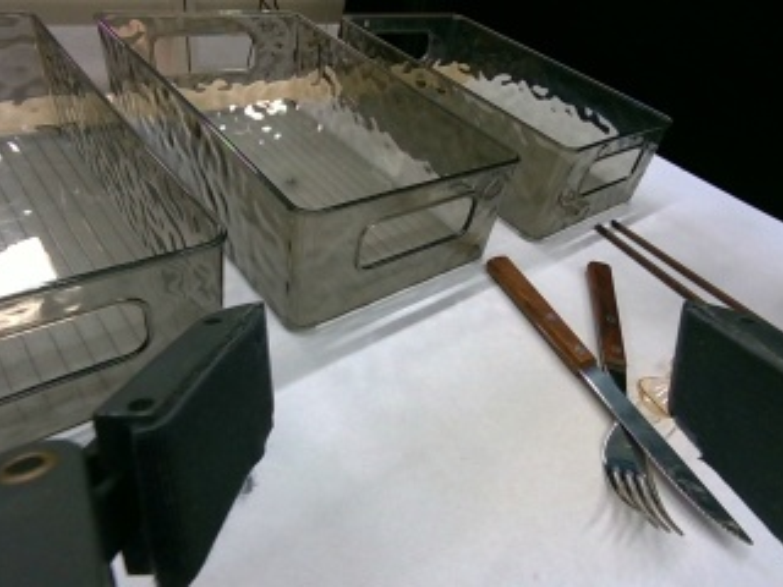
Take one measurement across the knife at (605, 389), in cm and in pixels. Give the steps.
Actual span ≈ 19.3 cm
Edge pixels: (492, 258), (725, 529)
Span in the image = sqrt((725 - 492)^2 + (529 - 258)^2) = 357 px
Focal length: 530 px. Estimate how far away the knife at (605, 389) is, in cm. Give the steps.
Distance from the camera = focal length * actual span / span in the image = 530 * 19.3 / 357 = 28.7 cm
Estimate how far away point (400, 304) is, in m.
0.31
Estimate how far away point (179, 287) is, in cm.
20.2
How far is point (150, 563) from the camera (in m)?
0.07
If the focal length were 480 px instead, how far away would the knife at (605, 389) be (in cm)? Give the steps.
Distance from the camera = focal length * actual span / span in the image = 480 * 19.3 / 357 = 25.9 cm
